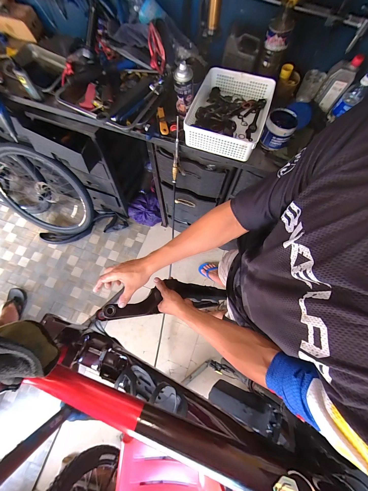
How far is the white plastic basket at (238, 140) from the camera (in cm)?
71.3
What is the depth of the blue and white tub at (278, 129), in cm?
70.5
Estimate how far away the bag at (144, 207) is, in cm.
154.2
